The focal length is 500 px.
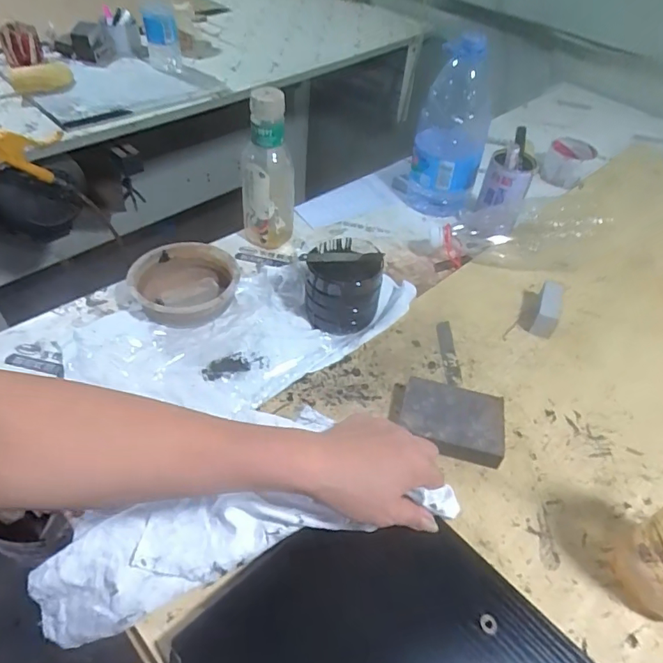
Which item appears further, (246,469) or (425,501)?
(425,501)

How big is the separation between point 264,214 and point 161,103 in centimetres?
51.4

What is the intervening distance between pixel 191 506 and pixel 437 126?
25.05 inches

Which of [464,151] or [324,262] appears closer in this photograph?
[324,262]

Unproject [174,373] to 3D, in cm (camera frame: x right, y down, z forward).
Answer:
(-17.7, 4.8, 56.7)

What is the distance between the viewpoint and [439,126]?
29.87 inches

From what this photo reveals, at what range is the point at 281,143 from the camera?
2.117ft

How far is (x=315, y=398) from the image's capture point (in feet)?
1.753

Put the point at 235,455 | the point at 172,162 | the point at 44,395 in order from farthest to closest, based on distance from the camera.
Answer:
the point at 172,162, the point at 235,455, the point at 44,395

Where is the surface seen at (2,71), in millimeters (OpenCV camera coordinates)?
(-731, -578, 1124)

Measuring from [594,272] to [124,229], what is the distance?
4.534ft

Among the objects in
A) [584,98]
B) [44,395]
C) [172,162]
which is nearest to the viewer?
[44,395]

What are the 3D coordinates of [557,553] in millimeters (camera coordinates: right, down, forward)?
(196, 193, 439)

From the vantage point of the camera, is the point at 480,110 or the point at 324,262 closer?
the point at 324,262

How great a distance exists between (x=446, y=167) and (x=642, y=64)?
780 mm

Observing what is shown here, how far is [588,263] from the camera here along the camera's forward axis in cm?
73.3

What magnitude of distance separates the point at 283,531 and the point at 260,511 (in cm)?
2.7

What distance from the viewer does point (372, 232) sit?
790mm

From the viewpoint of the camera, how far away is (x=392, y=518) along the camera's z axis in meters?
0.383

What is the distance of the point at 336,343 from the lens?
1.990 ft

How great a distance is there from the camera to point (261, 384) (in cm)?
55.4

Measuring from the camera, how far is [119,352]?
1.896 ft

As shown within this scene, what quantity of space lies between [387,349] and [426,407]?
10.4cm
